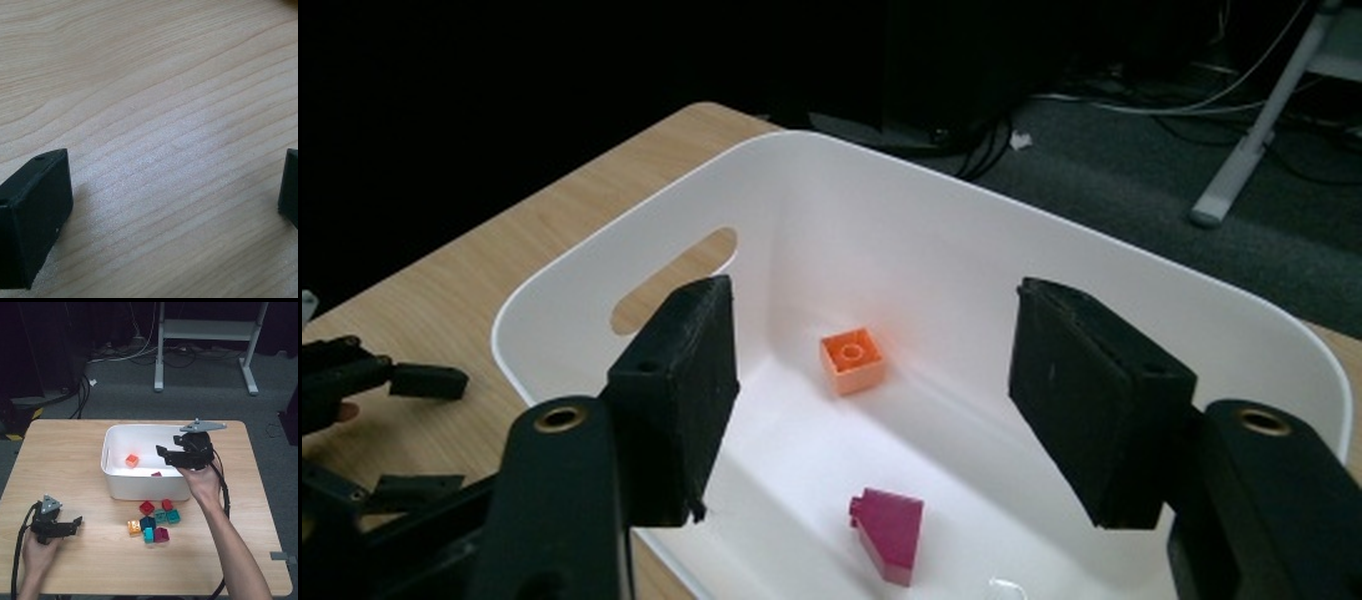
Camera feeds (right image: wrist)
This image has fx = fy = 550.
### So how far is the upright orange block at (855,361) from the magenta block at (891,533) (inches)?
Looks like 4.2 in.

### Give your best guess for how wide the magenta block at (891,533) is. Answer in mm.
Looks like 28 mm.

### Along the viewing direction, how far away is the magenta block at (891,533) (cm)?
Roughly 25.1 cm.

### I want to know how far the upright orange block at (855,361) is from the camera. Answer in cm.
The upright orange block at (855,361) sits about 32.9 cm away.

